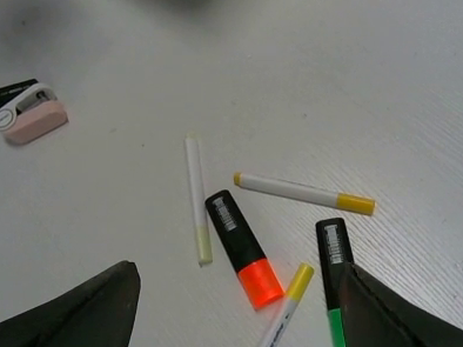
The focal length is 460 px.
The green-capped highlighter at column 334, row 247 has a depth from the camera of 36.5 cm.
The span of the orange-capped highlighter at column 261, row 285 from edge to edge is 2.6 cm.
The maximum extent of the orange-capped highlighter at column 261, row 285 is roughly 10.6 cm.
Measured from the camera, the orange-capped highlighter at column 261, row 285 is 36.4 cm away.
